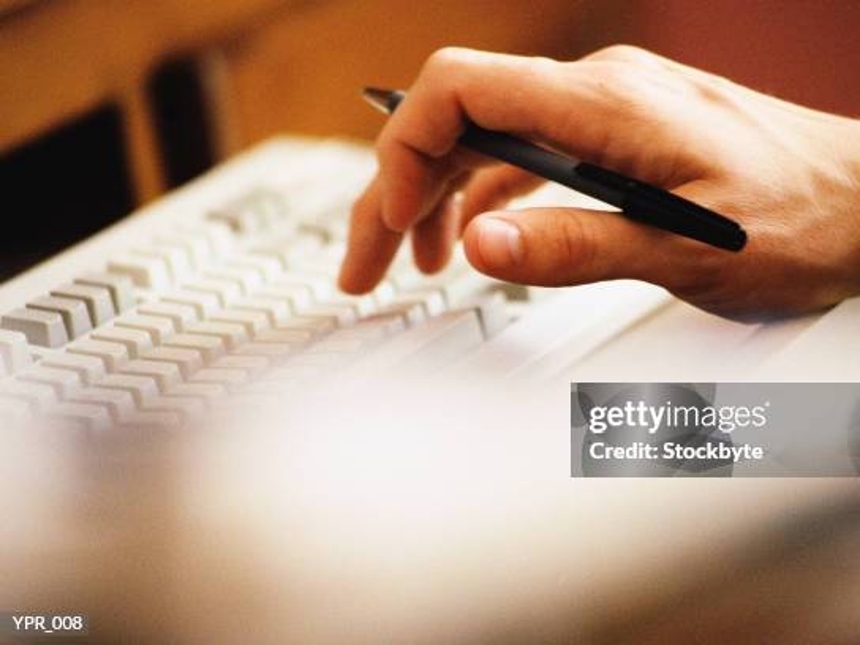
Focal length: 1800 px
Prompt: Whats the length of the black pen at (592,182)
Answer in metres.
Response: 0.135

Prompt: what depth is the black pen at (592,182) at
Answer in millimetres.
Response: 602

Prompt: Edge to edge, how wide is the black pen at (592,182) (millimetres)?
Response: 10

